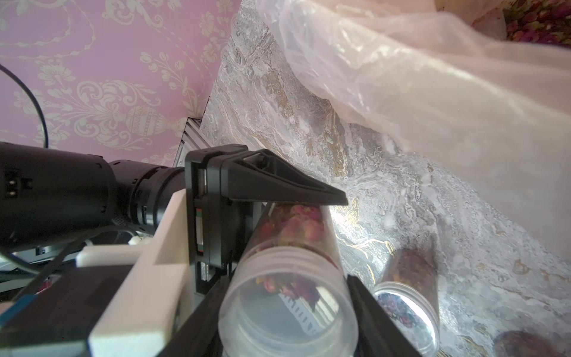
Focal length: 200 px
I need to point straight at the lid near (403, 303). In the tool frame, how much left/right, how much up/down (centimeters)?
Right 11.4 cm, down 10.4 cm
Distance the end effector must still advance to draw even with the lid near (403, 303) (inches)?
2.4 in
